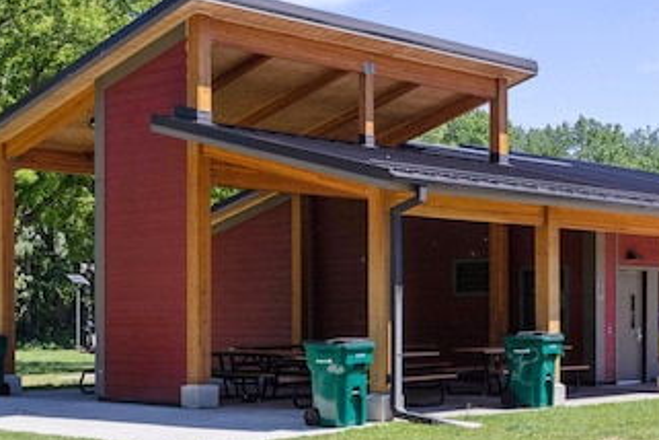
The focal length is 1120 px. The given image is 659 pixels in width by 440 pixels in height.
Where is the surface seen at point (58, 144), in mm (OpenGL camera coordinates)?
(-4543, 1260, -19130)

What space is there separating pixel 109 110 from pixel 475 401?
270 inches

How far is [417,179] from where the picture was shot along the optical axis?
12.7m

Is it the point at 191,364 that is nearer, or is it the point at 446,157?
the point at 191,364

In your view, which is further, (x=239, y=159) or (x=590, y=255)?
(x=590, y=255)

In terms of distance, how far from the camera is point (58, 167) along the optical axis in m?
19.5

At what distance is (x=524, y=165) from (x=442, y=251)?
2.29 meters

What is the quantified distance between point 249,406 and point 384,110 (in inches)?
248

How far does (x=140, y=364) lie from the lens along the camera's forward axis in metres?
16.1

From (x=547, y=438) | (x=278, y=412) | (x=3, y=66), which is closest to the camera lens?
(x=547, y=438)

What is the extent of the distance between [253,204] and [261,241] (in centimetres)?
72

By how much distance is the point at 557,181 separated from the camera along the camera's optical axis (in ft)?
54.9

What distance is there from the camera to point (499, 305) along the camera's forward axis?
737 inches

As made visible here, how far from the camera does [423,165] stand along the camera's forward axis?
15247 mm

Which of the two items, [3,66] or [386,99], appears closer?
[386,99]

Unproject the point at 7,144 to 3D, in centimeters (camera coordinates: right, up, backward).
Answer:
(-532, 124, -1888)

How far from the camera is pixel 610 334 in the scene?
18698mm

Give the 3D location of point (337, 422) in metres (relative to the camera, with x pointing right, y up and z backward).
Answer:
(0.10, -2.28, -12.64)

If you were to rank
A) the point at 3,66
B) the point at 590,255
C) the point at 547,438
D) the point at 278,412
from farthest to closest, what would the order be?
1. the point at 3,66
2. the point at 590,255
3. the point at 278,412
4. the point at 547,438

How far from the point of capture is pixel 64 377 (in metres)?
24.1

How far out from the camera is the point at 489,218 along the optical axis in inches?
576

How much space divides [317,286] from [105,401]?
5.60 metres

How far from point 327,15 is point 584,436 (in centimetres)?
731
